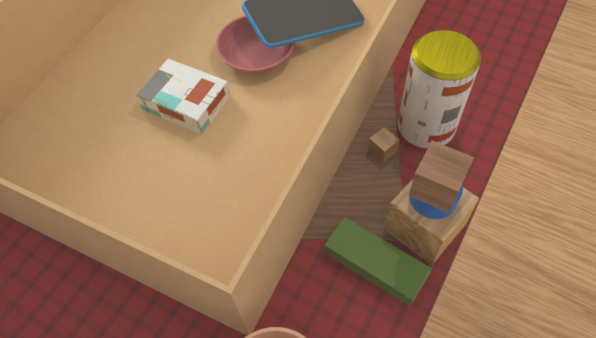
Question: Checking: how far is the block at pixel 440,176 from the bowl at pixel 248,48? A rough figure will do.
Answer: 14 inches

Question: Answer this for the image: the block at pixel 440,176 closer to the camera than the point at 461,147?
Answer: yes

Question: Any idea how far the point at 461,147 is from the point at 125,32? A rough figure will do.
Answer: 18 inches

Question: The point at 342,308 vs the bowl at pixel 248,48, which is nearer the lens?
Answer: the point at 342,308

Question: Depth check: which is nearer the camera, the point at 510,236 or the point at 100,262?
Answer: the point at 100,262

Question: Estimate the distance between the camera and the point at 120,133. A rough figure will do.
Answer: 24 inches

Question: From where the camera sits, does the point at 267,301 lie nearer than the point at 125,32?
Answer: yes

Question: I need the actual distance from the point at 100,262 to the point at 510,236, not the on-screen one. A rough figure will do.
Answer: 45 inches

